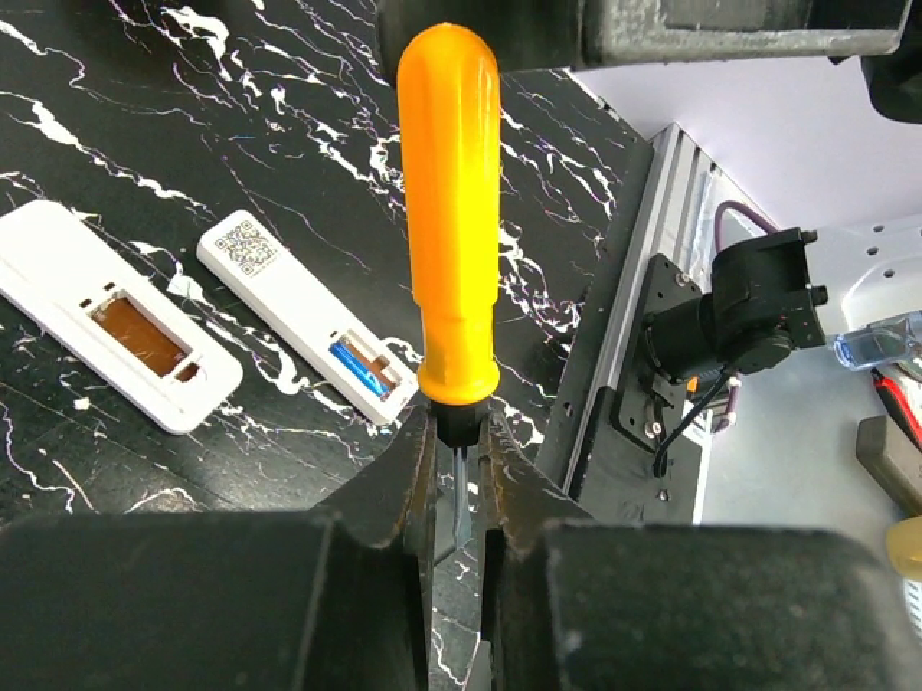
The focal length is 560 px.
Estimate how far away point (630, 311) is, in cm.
50.8
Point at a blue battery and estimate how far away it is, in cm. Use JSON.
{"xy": [340, 351], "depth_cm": 33.0}
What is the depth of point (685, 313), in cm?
46.3
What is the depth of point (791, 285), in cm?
37.5
